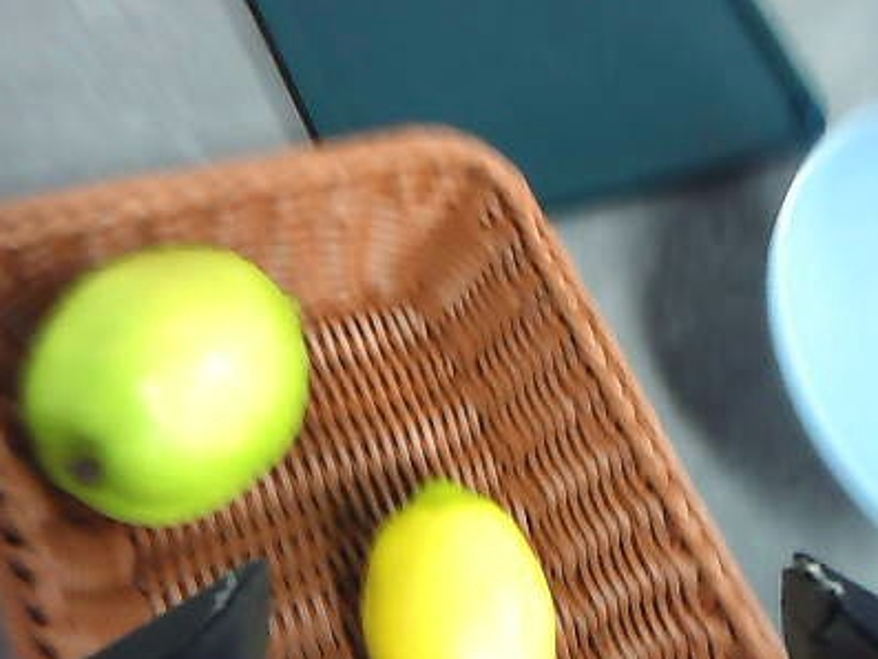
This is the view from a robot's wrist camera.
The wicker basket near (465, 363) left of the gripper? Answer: Yes.
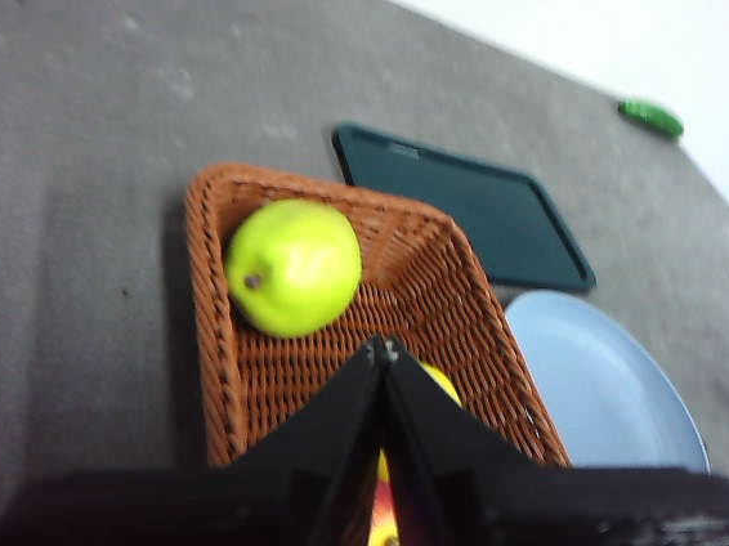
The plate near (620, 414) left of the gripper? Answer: No.
